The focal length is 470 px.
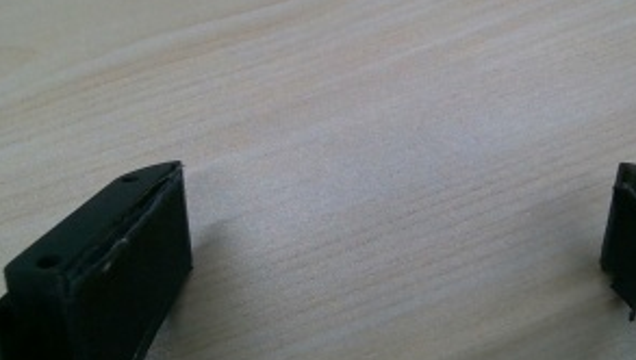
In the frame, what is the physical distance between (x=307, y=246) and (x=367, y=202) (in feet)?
0.06

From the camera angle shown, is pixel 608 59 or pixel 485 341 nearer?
pixel 485 341

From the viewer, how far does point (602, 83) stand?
11.9 centimetres

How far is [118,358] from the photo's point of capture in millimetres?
72

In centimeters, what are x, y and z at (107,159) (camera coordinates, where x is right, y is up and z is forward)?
(-5.2, 0.5, 12.1)

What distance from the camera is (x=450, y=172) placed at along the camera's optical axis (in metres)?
0.11

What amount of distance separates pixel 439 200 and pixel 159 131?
7.3cm

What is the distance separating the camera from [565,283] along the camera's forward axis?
0.325 feet

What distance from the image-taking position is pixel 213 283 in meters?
0.11

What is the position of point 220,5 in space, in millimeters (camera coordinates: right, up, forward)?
(-29, 52, 140)

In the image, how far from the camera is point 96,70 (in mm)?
134

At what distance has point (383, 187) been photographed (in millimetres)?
112

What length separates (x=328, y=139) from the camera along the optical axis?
118 mm

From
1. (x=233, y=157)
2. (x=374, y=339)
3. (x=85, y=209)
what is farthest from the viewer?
(x=233, y=157)

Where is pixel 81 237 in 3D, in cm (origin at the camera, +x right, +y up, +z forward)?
(-3.3, -0.8, 6.9)

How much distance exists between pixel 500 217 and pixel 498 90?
3.6 centimetres

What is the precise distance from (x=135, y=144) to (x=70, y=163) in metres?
0.02

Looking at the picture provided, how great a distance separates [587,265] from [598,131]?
36 millimetres

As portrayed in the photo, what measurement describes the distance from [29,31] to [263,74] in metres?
0.07

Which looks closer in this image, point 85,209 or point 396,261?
point 85,209

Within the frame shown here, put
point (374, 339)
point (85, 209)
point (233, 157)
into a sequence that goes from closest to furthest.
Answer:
point (85, 209)
point (374, 339)
point (233, 157)

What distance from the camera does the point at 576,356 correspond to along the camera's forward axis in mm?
93
